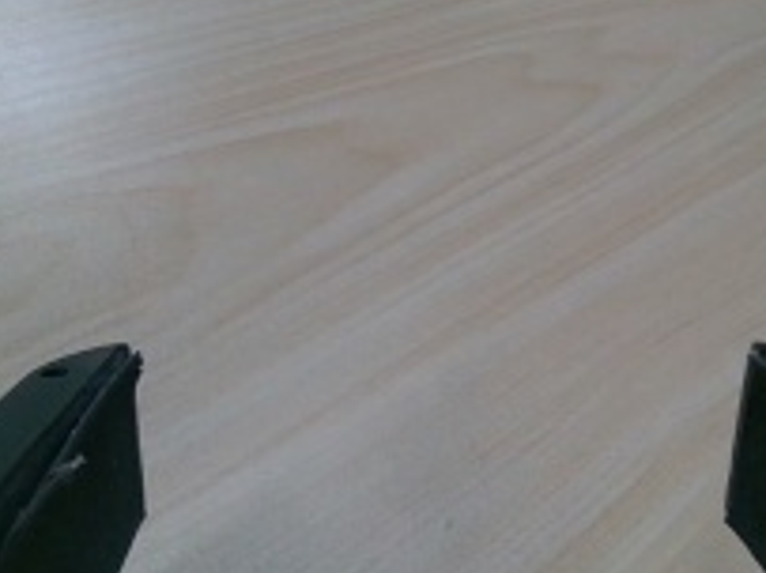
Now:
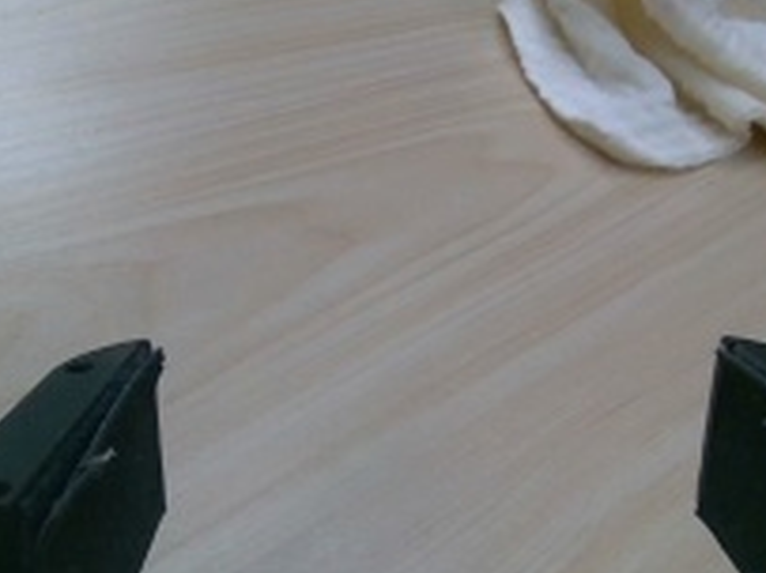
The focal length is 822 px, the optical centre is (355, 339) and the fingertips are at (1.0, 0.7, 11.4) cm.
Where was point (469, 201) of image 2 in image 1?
[515, 122]
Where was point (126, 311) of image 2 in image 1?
[165, 236]
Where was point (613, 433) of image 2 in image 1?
[672, 356]
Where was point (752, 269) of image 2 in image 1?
out of view
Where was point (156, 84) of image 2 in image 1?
[188, 6]
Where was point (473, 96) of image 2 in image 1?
[513, 13]
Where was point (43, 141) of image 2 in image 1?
[73, 66]
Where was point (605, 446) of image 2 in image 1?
[664, 369]
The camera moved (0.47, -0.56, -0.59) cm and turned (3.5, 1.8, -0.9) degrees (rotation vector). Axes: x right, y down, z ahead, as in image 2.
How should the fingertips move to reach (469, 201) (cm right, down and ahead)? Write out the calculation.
In image 1: (515, 122)
Lens distortion: small
Without the rotation = (515, 122) rotated by (-3.5, -1.8, 0.9) degrees = (489, 178)
Disparity in y = 178 − 201 = -23 px
Pixels from centre = 178 − 339 = -161 px
Depth = (focal length × move down − pixels from centre × move ahead) ÷ disparity = (822 × (-0.56) − (-161) × (-0.59)) ÷ (-23) = (-460.32 − 94.99) ÷ (-23) = -555.31 ÷ (-23) = 24.1 cm
Right of the camera = (x − centre x) × depth ÷ focal length = (469 − 355) × 24.1 ÷ 822 = 3.3 cm
Down from the camera = (y − centre y) × depth ÷ focal length = (201 − 339) × 24.1 ÷ 822 = -4.0 cm
Offset = (right, down, depth) − fingertips = (3.3, -4.0, 24.1) − (1.0, 0.7, 11.4) = (2.3, -4.7, 12.7) cm
Between the fingers? no
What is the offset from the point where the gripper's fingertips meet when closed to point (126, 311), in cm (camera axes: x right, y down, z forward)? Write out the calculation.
In image 1: (165, 236)
Lens distortion: small
Without the rotation = (165, 236) rotated by (-3.5, -1.8, 0.9) degrees = (140, 283)
Disparity in y = 283 − 311 = -28 px
Pixels from centre = 283 − 339 = -56 px
Depth = (focal length × move down − pixels from centre × move ahead) ÷ disparity = (822 × (-0.56) − (-56) × (-0.59)) ÷ (-28) = (-460.32 − 33.04) ÷ (-28) = -493.36 ÷ (-28) = 17.6 cm
Right of the camera = (x − centre x) × depth ÷ focal length = (126 − 355) × 17.6 ÷ 822 = -4.9 cm
Down from the camera = (y − centre y) × depth ÷ focal length = (311 − 339) × 17.6 ÷ 822 = -0.6 cm
Offset = (right, down, depth) − fingertips = (-4.9, -0.6, 17.6) − (1.0, 0.7, 11.4) = (-5.9, -1.3, 6.2) cm
Between the fingers? no
